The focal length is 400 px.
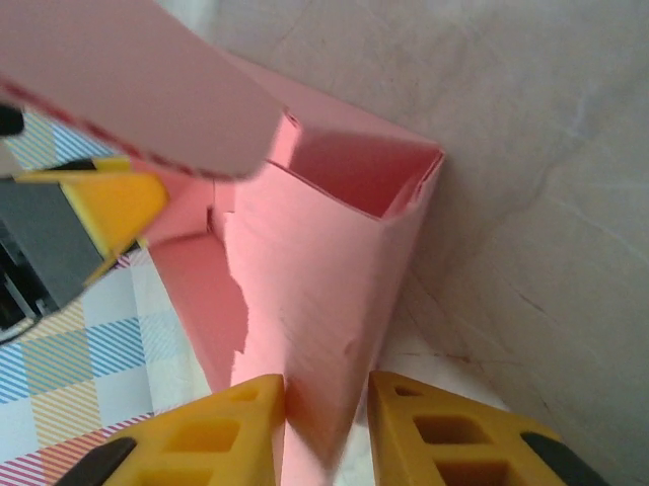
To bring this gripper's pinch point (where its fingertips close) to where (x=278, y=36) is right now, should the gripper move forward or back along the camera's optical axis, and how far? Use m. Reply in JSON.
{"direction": "forward", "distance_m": 0.054}

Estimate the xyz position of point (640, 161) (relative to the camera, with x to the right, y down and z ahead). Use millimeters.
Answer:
(49, -13, 61)

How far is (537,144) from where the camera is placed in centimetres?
7.3

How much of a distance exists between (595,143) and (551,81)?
14 mm

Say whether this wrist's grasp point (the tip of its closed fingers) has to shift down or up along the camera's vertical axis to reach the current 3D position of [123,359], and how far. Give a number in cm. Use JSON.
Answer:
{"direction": "down", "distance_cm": 16.2}

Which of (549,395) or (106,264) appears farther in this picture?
(106,264)

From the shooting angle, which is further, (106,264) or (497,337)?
(106,264)

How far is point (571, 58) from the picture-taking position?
0.07 m

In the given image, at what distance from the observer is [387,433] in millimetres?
68

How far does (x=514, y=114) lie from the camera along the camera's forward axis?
0.08 metres

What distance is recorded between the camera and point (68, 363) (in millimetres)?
629

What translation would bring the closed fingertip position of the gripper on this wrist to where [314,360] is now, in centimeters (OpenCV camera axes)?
(-0.3, -1.1, -1.0)

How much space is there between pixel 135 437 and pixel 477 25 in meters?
0.10

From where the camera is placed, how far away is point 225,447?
0.07 m

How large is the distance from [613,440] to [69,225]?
0.614 ft

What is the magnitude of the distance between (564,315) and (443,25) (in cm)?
6.5

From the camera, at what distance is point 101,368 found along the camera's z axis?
0.66 m

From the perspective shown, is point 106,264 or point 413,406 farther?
point 106,264

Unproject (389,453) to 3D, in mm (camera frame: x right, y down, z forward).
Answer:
(12, 35, 67)

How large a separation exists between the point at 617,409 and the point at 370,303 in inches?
1.82

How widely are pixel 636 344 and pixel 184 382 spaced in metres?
0.39

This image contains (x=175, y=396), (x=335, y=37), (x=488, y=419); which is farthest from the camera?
(x=175, y=396)

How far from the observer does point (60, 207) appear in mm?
162

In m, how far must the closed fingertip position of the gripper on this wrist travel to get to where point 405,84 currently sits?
0.08

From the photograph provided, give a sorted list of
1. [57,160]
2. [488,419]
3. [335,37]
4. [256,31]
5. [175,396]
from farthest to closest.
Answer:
1. [57,160]
2. [175,396]
3. [256,31]
4. [335,37]
5. [488,419]

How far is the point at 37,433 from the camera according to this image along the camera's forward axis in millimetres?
609

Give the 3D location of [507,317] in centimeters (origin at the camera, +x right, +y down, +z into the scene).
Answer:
(4.0, 1.5, 8.4)
